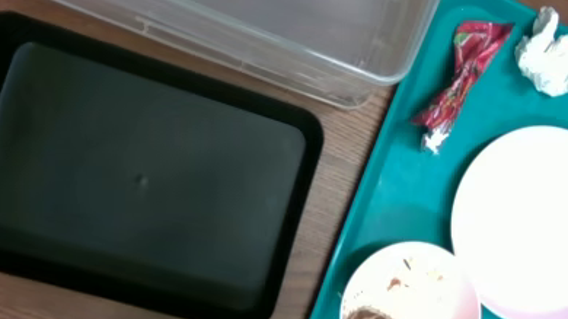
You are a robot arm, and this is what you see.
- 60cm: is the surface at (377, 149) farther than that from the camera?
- No
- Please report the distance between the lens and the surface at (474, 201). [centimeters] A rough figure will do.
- 42cm
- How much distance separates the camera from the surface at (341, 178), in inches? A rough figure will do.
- 17in
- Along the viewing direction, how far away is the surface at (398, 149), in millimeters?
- 427mm
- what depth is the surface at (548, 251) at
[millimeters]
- 423mm
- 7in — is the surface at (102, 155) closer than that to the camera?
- No
